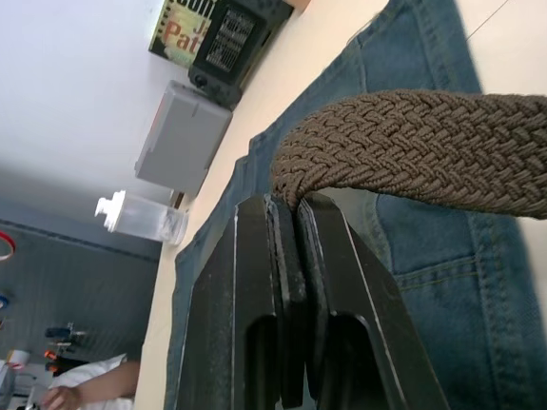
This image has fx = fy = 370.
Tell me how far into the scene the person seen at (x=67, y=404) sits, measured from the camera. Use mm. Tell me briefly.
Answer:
Estimated at 936mm.
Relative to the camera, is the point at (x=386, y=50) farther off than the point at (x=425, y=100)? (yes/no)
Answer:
Yes
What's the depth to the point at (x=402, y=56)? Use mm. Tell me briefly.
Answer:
The camera is 257mm from the point at (x=402, y=56).
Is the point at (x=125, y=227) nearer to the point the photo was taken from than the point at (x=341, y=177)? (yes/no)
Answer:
No
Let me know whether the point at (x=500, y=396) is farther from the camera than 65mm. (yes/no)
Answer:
Yes
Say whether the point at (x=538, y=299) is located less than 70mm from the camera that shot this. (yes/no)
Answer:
No
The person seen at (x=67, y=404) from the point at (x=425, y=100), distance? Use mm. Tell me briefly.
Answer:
Just about 1156mm.
